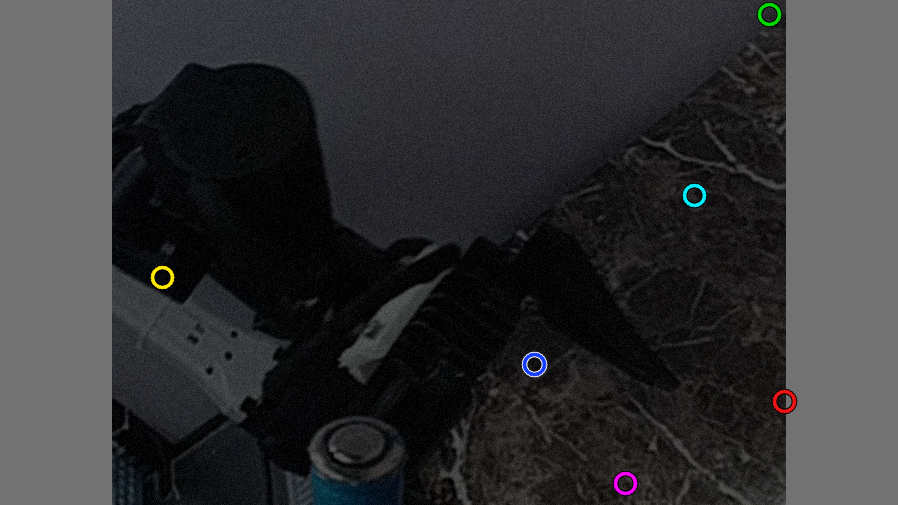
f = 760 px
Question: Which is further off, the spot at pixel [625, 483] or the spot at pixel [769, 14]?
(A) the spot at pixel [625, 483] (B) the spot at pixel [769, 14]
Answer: B

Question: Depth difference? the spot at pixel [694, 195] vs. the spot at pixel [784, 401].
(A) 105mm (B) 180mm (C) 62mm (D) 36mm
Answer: B

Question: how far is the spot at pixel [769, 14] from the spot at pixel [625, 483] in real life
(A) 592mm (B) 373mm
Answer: A

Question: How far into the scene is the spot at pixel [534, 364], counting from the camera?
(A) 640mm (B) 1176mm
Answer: A

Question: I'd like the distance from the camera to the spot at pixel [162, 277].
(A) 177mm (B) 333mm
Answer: B

